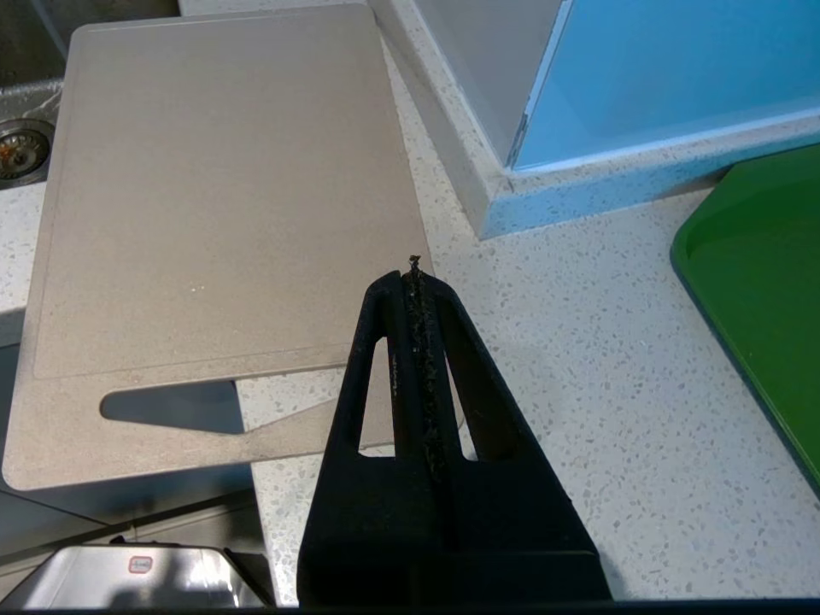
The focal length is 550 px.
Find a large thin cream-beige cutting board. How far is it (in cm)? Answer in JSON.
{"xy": [219, 196], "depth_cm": 36.5}
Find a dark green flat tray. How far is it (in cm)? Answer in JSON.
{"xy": [799, 298], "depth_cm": 32.5}
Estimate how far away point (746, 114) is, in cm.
32.6
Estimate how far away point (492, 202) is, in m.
0.316
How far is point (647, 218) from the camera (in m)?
0.353
